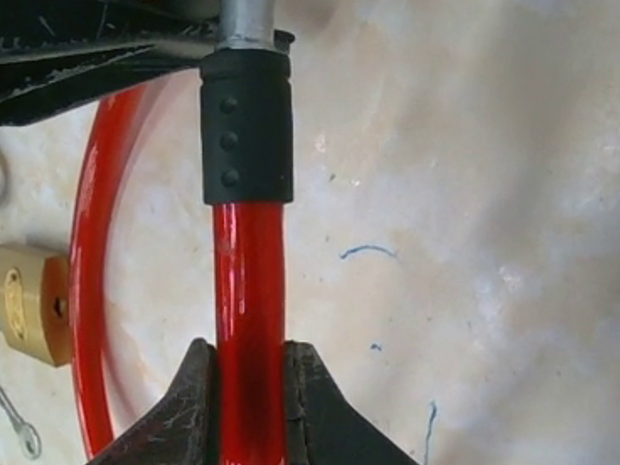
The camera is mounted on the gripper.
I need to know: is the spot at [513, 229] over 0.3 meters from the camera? no
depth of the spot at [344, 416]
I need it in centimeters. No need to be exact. 10 centimeters
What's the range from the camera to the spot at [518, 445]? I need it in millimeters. 184 millimeters
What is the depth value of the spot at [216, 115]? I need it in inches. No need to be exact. 5 inches
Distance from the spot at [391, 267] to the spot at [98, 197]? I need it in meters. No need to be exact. 0.13 meters
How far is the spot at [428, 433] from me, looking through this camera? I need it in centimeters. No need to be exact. 20 centimeters
